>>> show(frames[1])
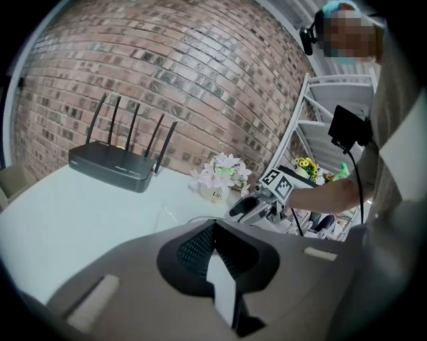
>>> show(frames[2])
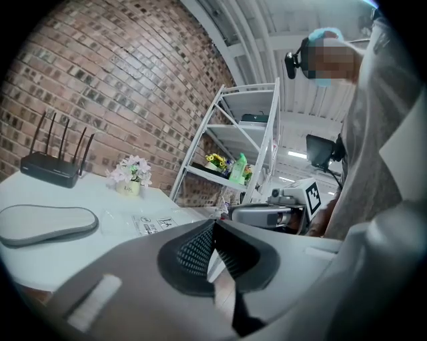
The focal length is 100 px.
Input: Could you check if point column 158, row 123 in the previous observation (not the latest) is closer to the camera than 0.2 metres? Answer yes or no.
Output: No
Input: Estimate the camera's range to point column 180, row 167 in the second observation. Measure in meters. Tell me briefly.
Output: 0.888 metres, roughly.
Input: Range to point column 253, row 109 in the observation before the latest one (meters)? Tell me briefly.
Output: About 0.520 metres.
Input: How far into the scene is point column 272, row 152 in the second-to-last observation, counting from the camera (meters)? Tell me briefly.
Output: Around 0.687 metres.
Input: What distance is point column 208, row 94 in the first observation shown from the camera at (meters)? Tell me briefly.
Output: 0.420 metres or so.
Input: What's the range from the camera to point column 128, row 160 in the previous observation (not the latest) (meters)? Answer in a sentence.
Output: It's roughly 0.269 metres from the lens.
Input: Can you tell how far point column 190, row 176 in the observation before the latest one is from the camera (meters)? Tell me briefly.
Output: About 0.533 metres.
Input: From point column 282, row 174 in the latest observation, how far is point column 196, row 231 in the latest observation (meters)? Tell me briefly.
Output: Roughly 4.966 metres.
